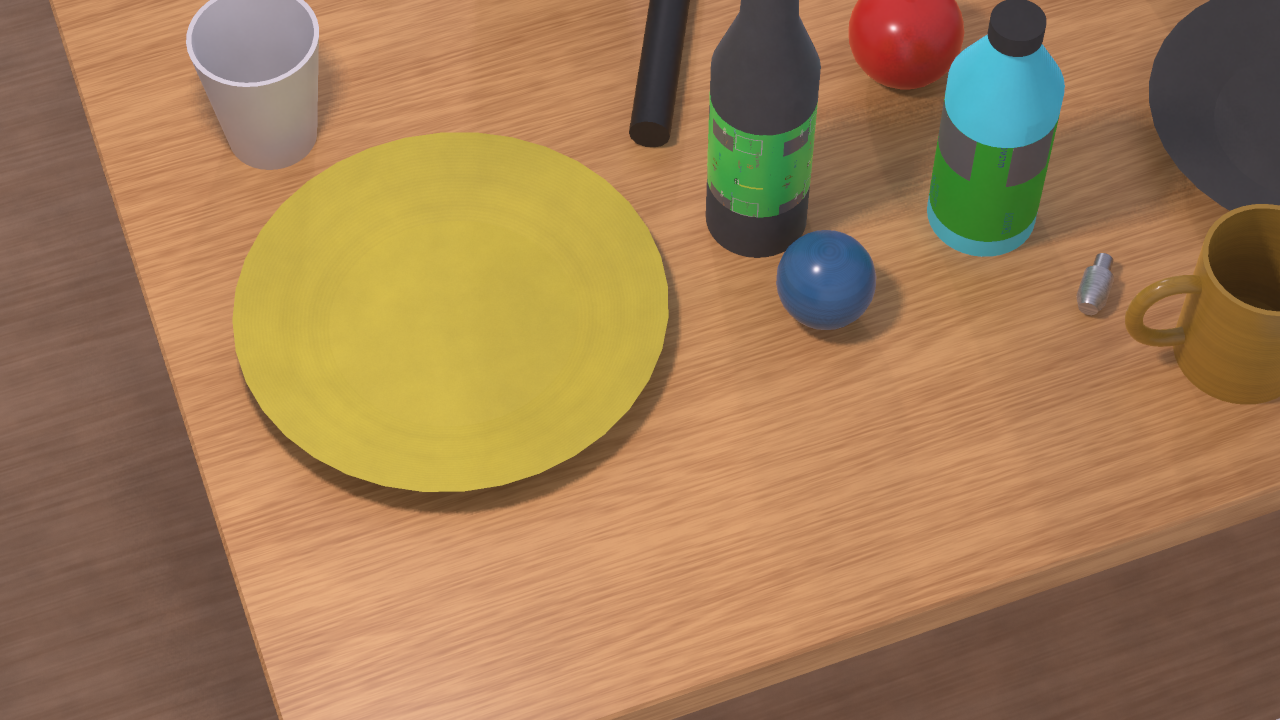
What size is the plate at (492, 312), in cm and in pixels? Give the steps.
True size ≈ 24.6 cm
Edges: (233, 312), (667, 312)
Size in the image = 667 - 233 = 434 px
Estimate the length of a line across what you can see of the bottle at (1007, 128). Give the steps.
True size ≈ 6.3 cm
Edges: (941, 117), (1054, 137)
Size in the image = √((1054 - 941)² + (137 - 117)²) = 115 px
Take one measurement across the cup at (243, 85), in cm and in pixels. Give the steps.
True size ≈ 6.6 cm
Edges: (202, 85), (317, 85)
Size in the image = 317 - 202 = 115 px
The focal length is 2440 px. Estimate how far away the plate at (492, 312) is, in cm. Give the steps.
Depth = focal length × true size / size in the image = 2440 × 24.6 / 434 = 138.3 cm
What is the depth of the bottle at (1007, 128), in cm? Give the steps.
Depth = focal length × true size / size in the image = 2440 × 6.3 / 115 = 133.7 cm
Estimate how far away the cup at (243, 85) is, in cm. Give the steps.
Depth = focal length × true size / size in the image = 2440 × 6.6 / 115 = 140.0 cm
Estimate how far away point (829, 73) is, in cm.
150.7
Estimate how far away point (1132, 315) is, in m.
1.34
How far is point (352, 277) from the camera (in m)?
1.42
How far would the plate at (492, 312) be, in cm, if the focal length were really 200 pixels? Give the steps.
Depth = focal length × true size / size in the image = 200 × 24.6 / 434 = 11.3 cm
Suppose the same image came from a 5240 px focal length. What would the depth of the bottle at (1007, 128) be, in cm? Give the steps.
Depth = focal length × true size / size in the image = 5240 × 6.3 / 115 = 287.1 cm
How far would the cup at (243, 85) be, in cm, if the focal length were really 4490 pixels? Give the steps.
Depth = focal length × true size / size in the image = 4490 × 6.6 / 115 = 257.7 cm
